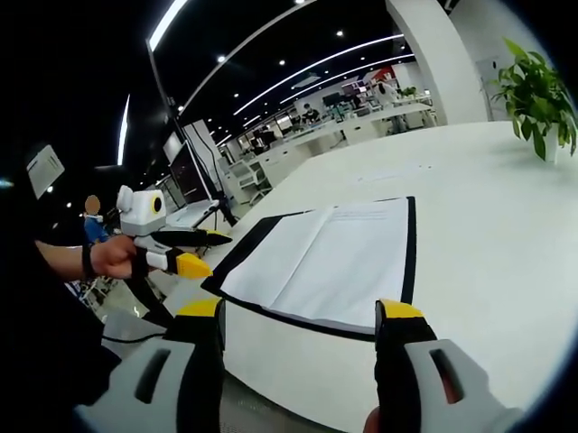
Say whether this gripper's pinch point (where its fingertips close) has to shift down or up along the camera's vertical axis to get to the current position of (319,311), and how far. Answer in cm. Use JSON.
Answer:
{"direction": "down", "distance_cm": 6.1}

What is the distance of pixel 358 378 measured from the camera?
0.144 meters

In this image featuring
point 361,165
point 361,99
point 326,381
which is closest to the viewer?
point 326,381

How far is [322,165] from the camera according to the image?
933 mm

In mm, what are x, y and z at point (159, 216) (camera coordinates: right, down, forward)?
(-218, -6, 247)

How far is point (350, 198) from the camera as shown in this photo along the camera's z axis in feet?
1.656

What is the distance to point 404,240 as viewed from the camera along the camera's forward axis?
27.6 cm

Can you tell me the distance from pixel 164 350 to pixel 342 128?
2.591 meters

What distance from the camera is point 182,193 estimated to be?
2.554 feet

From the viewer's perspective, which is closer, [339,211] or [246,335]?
[246,335]

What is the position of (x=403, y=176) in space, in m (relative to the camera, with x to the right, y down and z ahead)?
(0.302, -0.127, 0.471)

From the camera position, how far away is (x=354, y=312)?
208 mm

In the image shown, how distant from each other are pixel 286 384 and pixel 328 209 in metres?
0.402

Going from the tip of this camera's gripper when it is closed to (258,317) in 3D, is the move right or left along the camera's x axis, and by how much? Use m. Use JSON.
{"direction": "left", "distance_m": 0.068}

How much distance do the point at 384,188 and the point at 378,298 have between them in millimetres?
337

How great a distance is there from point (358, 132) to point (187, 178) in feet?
7.050

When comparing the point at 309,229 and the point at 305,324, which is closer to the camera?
the point at 305,324

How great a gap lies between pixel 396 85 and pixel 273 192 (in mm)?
7050

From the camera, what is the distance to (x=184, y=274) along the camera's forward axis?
20.1 cm

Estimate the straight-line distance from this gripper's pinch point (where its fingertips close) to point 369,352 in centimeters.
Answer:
12.4

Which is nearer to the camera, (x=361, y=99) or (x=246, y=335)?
(x=246, y=335)

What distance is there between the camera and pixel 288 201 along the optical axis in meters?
0.692

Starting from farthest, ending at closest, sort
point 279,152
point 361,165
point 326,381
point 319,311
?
point 279,152, point 361,165, point 319,311, point 326,381

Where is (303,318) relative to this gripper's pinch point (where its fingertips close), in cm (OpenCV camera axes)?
(0.6, 7.5, 11.6)

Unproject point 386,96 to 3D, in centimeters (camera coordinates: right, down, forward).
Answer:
(205.1, -284.9, 334.8)

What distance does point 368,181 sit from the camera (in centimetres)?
54.2

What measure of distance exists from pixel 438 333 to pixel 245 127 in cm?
603.4
